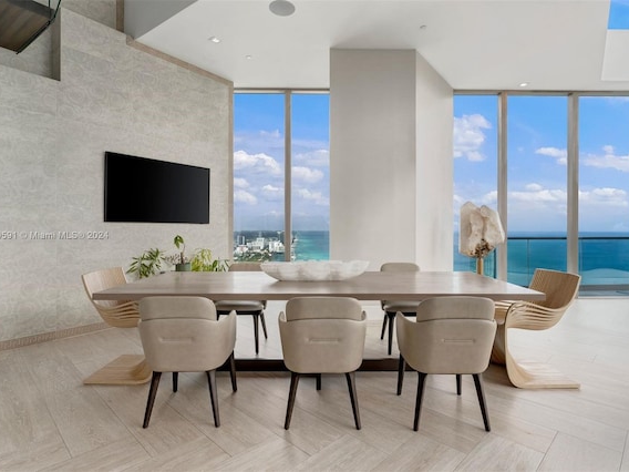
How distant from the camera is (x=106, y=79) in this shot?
433 cm

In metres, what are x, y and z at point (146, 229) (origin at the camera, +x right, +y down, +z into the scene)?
(-2.09, -0.08, 4.80)

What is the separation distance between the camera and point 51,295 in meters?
3.90

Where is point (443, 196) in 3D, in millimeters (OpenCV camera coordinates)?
(1835, -559, 5402)

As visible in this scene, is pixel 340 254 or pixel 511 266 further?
pixel 511 266

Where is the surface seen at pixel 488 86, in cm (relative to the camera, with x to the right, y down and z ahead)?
(263, -225, 572)

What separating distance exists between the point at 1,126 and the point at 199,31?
217 cm

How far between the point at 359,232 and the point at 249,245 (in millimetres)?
2090

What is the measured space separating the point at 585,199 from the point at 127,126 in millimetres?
6601

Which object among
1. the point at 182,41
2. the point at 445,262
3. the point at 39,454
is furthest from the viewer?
the point at 445,262

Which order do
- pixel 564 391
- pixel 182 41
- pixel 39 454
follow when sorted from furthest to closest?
pixel 182 41
pixel 564 391
pixel 39 454

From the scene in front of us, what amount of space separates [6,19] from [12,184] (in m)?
1.71

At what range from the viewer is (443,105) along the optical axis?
5418mm

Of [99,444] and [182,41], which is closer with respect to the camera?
[99,444]

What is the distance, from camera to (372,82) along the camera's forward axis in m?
4.68

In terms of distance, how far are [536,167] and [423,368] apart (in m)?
5.19

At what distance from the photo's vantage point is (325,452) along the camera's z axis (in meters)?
1.85

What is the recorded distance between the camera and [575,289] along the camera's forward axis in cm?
277

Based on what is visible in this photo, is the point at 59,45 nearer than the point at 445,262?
Yes

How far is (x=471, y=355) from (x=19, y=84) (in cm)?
445

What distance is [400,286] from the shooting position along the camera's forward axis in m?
2.51

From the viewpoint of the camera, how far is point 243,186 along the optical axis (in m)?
6.02

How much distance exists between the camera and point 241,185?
19.8ft
